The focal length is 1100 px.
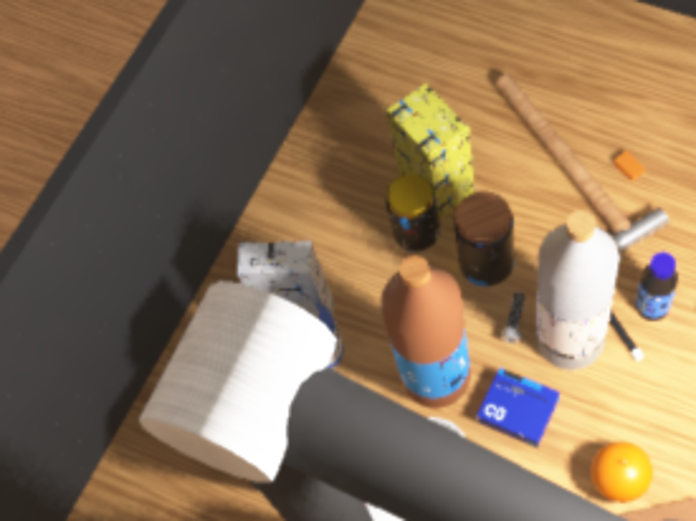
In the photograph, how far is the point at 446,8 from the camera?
1661 millimetres

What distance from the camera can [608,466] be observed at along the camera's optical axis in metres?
1.250

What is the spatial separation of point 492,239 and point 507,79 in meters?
0.329

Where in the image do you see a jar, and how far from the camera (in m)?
(413,213), 1.391 m

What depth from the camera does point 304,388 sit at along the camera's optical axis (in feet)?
2.243

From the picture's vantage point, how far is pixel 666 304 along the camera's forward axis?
4.424 ft

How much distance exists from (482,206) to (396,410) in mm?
677

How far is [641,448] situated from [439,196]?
1.380 ft

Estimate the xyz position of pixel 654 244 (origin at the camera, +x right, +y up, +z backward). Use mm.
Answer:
(408, 22, -1438)

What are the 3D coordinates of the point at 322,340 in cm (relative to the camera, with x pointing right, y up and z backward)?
(-1.6, -5.0, -69.7)

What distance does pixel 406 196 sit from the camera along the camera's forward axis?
1.402 metres

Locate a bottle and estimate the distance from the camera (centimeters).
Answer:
[575,292], 117.1 centimeters

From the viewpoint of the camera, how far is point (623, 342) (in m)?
1.376

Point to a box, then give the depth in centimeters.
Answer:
(434, 145), 135.6 centimeters

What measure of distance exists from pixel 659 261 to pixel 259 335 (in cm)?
75.0

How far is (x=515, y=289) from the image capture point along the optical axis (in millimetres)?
1438

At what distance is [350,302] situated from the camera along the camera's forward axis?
146.5 cm
